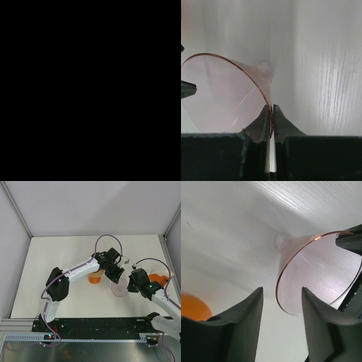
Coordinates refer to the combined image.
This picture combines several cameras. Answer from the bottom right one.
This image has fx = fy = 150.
Estimate how far from the lens the surface at (200, 273) is. Give it in centimeters. A rough figure will do.
About 22 cm
In this picture, how far from the camera is the dripper near (320, 267) (centimeters)? A rough figure will do.
About 27 cm
Now find how far the dripper near (320, 267) is from the surface at (283, 208). Give it in centimeters. A rough figure will do.
About 12 cm
Estimate depth: the surface at (252, 284). Give it in centimeters. A rough figure will do.
About 25 cm
Based on this photo, what's the distance between the surface at (285, 196) and the surface at (321, 287) (centimeters)? A rough figure will do.
About 18 cm
Please tell me the depth of the surface at (285, 196) as seen from the camera. Give it in centimeters. A rough figure will do.
About 22 cm
